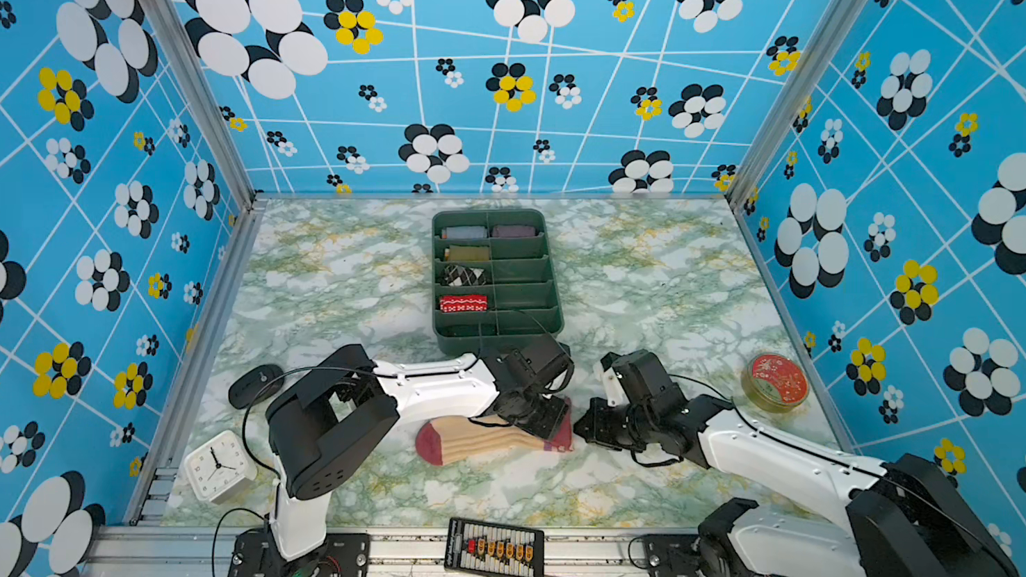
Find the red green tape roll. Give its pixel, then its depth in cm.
(779, 378), 89.5 cm
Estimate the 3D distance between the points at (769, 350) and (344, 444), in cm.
85.7
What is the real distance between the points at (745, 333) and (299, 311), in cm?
87.9
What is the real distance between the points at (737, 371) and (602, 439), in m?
0.350
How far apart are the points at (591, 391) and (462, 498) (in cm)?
29.0
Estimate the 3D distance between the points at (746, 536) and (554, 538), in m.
0.280
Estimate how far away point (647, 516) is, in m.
0.793
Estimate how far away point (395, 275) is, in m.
1.085
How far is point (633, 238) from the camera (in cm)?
114.8
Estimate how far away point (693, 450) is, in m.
0.628
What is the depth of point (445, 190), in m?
1.262
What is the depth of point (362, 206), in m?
1.207
